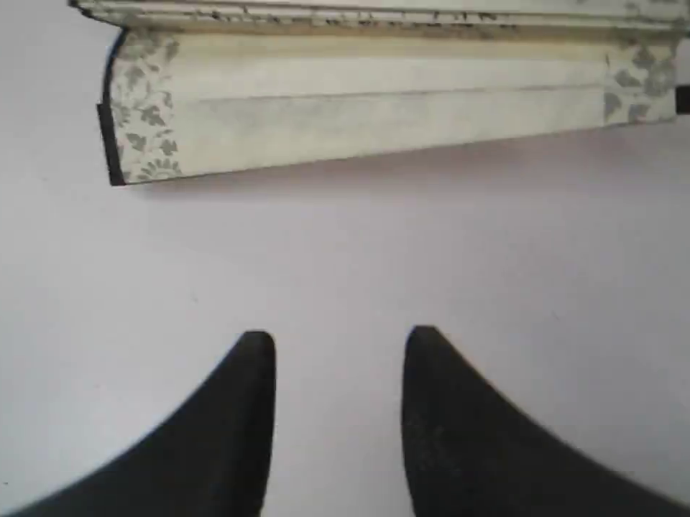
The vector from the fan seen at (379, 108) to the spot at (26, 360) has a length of 165 mm.
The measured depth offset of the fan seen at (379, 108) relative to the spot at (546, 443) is 126 mm.
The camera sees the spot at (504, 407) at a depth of 90 mm.
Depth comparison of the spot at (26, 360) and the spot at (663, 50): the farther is the spot at (26, 360).
